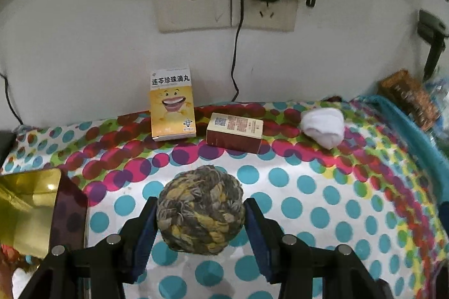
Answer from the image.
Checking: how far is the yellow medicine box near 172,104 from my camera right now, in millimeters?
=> Approximately 219 mm.
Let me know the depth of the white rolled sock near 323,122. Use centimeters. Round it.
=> Approximately 20 cm.
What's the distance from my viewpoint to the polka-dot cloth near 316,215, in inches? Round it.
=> Approximately 7 in.
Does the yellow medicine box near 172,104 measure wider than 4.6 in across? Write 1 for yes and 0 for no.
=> 0
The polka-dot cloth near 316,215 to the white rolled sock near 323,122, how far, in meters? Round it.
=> Approximately 0.11 m.
